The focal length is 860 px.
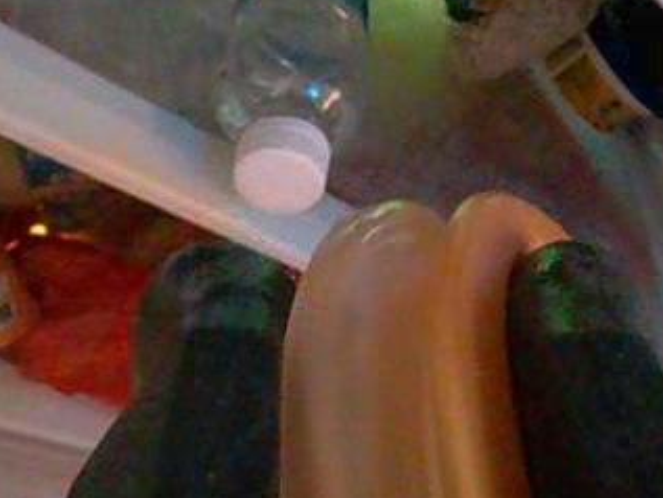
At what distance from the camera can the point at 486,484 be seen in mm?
69

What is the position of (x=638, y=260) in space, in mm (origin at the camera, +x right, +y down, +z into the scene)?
(191, 7, 529)

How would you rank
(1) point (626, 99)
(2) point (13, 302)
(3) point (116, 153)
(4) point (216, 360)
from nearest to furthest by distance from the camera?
(4) point (216, 360) → (3) point (116, 153) → (2) point (13, 302) → (1) point (626, 99)

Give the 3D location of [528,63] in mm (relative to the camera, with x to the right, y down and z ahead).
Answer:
(121, -114, 523)

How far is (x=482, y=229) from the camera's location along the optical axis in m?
0.095

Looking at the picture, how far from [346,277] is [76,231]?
365 mm

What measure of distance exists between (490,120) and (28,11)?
0.915ft

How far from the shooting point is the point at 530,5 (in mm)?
475

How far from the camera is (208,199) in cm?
28.1

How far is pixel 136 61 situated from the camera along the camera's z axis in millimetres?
288

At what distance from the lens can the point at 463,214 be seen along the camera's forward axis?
0.319ft

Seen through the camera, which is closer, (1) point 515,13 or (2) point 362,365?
(2) point 362,365

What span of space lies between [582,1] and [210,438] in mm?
484

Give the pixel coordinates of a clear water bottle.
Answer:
(287, 55)

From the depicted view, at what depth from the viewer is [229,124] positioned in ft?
0.942

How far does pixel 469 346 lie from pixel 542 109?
1.557ft

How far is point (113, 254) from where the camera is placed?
0.434 metres
